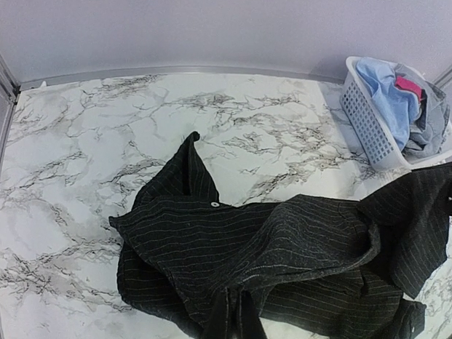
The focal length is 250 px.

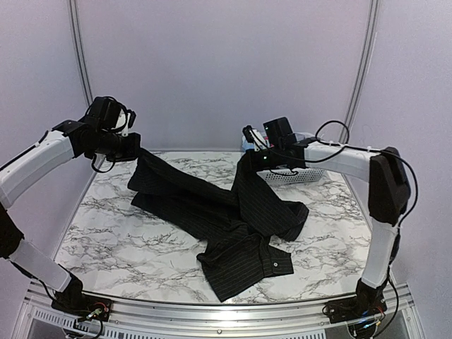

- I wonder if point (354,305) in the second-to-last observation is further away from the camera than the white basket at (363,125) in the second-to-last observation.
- Nope.
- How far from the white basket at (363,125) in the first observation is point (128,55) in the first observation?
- 48.4 cm.
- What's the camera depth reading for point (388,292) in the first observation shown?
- 28.0 cm.
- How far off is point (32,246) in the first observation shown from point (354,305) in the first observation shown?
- 49.3 cm.
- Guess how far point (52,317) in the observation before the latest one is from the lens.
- 24.4 cm.
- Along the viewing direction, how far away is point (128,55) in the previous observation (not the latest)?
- 41.2 cm.
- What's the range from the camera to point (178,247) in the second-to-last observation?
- 29.4 cm.
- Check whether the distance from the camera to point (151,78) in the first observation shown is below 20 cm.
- Nope.
